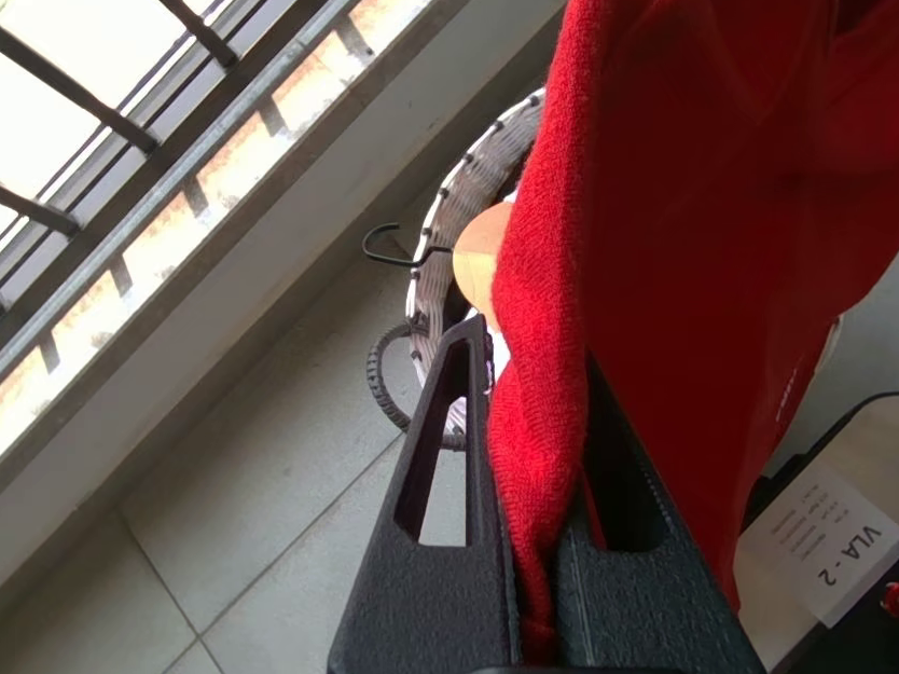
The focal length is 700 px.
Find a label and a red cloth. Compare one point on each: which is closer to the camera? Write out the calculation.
Label: at (821, 538), depth ≈ 58.2 cm
Red cloth: at (654, 269), depth ≈ 12.4 cm
Depths: 12.4 < 58.2
Answer: red cloth
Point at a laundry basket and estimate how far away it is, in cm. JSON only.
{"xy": [482, 179], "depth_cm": 66.4}
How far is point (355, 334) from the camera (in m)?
1.027
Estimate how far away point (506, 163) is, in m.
0.671
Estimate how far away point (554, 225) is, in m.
0.081
